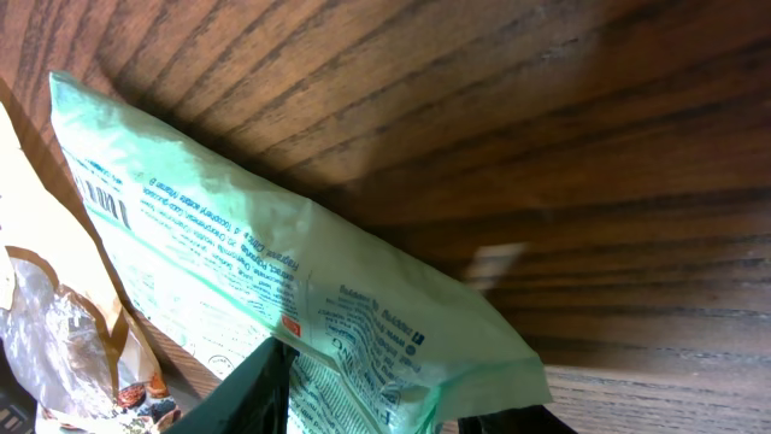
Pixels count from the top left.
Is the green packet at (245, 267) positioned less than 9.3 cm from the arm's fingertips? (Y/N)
Y.

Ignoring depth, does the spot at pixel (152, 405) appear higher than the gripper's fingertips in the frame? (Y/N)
N.

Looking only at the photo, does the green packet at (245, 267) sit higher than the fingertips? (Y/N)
Y.

